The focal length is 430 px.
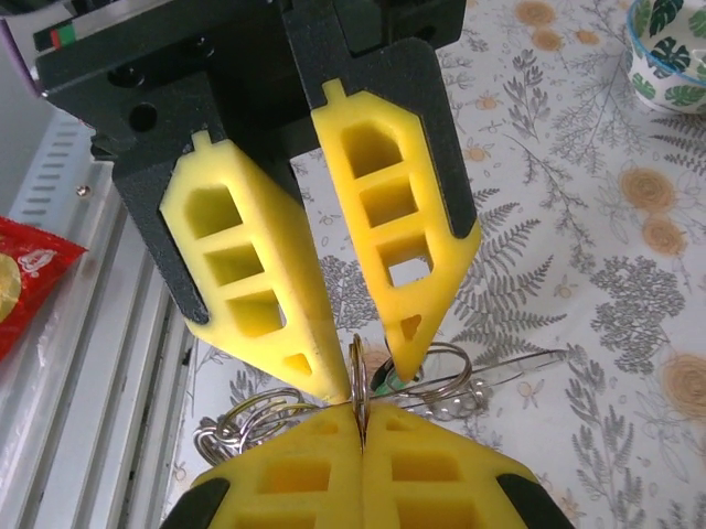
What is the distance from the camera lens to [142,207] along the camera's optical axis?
90 mm

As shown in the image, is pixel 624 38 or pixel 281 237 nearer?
pixel 281 237

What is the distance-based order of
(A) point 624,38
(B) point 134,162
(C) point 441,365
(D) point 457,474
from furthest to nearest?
1. (A) point 624,38
2. (C) point 441,365
3. (B) point 134,162
4. (D) point 457,474

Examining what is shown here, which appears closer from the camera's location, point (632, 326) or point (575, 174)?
point (632, 326)

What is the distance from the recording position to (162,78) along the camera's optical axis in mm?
90

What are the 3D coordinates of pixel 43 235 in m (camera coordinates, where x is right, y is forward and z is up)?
(-0.210, 0.286, 0.019)

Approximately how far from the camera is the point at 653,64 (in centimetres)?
31.2

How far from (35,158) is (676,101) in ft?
1.644

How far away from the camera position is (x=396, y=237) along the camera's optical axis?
0.089 meters

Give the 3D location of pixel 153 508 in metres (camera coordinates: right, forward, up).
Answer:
(-0.110, 0.232, -0.133)

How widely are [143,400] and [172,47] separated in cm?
23.7

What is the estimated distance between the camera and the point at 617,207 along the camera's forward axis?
1.035ft

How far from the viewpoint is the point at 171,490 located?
233 mm

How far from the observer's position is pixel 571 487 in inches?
9.20

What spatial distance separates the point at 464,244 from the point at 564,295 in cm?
22.8

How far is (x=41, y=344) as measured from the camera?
0.269m

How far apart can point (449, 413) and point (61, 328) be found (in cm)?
25.0
